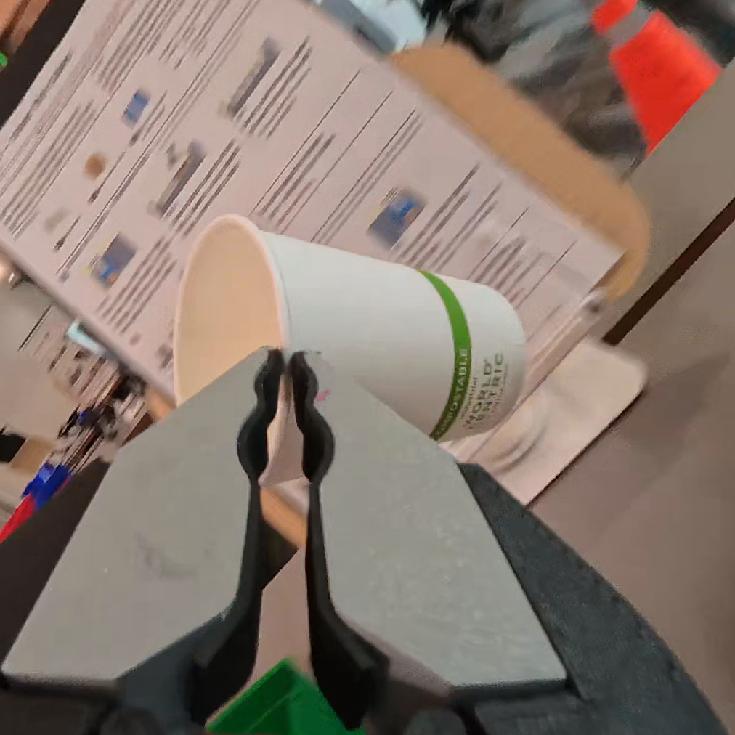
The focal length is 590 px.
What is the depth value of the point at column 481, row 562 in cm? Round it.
Approx. 8 centimetres.

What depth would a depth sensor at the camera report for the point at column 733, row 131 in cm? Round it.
Approx. 63 centimetres.

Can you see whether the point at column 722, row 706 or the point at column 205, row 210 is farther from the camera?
The point at column 205, row 210.

